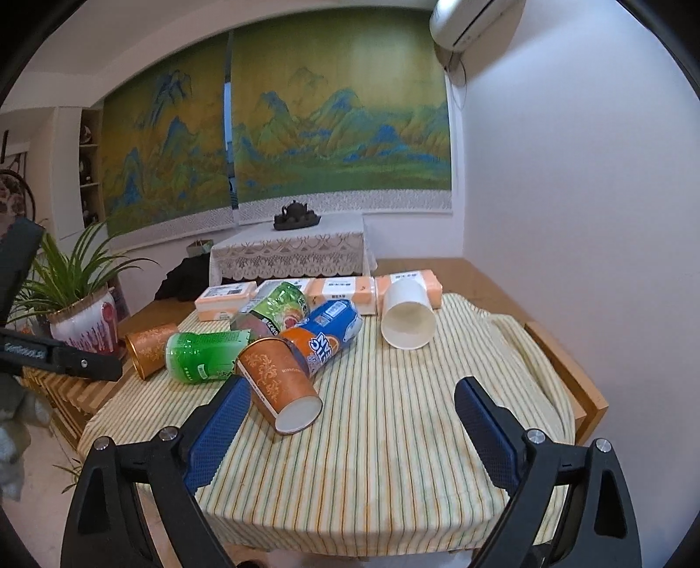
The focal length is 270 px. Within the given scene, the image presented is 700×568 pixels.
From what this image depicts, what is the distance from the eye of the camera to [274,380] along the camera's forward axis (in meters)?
0.239

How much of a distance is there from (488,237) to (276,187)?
138.7 cm

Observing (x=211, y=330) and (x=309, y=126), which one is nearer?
(x=211, y=330)

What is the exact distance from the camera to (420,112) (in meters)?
1.419

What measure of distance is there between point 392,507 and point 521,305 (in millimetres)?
1198

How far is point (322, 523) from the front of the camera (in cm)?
15.8

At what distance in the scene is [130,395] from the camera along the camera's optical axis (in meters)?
0.275

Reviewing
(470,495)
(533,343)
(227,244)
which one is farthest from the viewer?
(227,244)

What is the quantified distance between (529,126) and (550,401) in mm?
1121

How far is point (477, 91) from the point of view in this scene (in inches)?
43.21

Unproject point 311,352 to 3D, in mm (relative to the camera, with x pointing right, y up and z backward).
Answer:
(-45, -56, -296)

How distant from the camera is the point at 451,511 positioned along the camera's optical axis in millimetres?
155

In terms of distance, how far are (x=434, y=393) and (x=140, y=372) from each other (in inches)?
16.61

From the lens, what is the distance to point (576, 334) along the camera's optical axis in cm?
68.3

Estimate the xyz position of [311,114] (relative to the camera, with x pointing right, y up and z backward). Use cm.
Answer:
(-26.3, 123.4, -144.5)

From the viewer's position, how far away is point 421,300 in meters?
0.351

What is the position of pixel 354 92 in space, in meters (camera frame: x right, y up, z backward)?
(0.018, 1.372, -1.371)

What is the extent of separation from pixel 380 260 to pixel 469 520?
1.739m

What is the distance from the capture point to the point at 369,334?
0.416m

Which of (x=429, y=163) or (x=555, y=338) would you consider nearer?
(x=555, y=338)

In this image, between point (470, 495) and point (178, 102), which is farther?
point (178, 102)

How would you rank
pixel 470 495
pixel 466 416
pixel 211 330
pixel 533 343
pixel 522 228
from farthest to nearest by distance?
pixel 522 228, pixel 211 330, pixel 533 343, pixel 470 495, pixel 466 416

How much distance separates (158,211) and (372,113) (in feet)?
5.838
